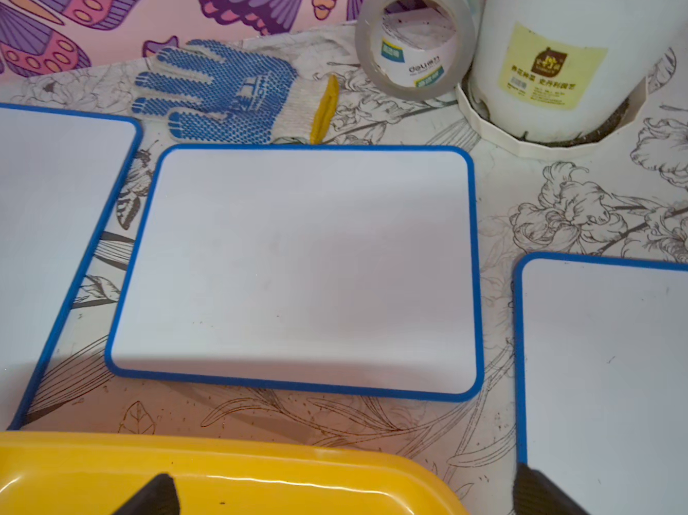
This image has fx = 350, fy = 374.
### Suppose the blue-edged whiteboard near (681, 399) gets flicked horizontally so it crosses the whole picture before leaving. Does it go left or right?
Left.

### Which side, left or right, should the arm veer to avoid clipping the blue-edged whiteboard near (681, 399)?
Left.

